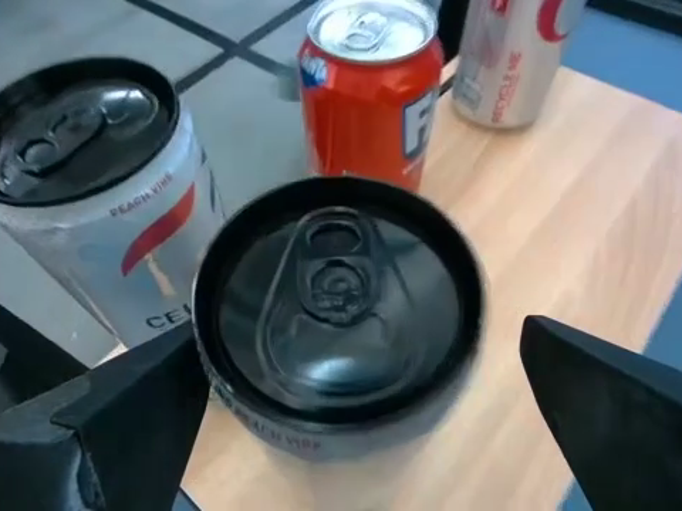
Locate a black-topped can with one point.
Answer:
(337, 307)
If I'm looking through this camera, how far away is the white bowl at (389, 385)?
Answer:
No white bowl in view, so I can't say.
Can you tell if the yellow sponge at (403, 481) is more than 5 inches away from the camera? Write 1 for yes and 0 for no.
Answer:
I can't see the yellow sponge here.
